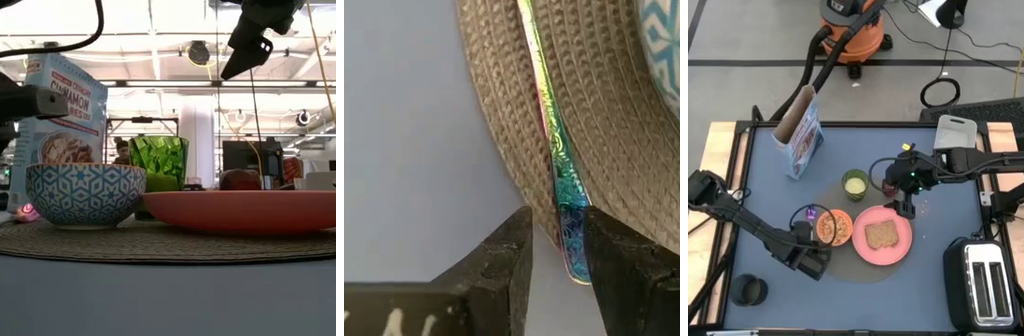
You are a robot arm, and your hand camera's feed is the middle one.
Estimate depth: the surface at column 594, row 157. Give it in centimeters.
11.0 cm
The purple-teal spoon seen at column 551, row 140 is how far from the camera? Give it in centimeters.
10.7 cm
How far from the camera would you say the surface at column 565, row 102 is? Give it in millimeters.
108 mm
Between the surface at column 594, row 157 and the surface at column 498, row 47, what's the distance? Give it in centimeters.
5.2 cm
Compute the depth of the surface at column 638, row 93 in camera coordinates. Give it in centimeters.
10.8 cm
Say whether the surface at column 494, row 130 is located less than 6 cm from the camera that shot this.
no
